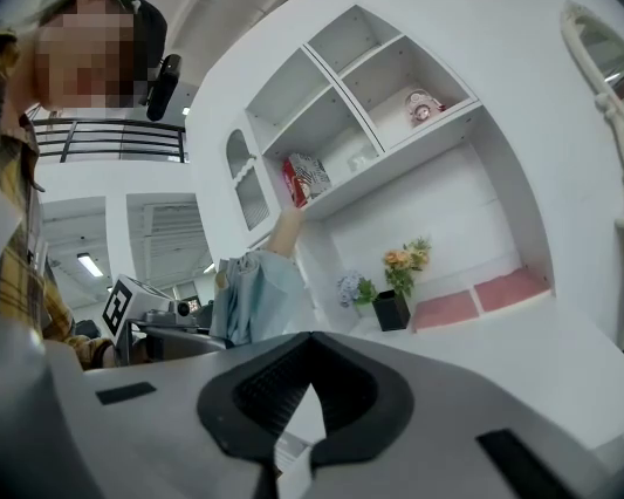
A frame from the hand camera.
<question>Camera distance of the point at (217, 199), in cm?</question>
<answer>142.4 cm.</answer>
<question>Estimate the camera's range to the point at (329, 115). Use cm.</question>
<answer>56.6 cm.</answer>
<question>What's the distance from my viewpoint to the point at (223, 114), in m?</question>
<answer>1.206 m.</answer>
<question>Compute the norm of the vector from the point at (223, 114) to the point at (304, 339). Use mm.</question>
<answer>1821 mm.</answer>
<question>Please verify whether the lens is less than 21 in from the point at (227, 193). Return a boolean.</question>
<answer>False</answer>
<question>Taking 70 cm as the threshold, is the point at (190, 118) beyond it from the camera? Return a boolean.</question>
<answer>True</answer>
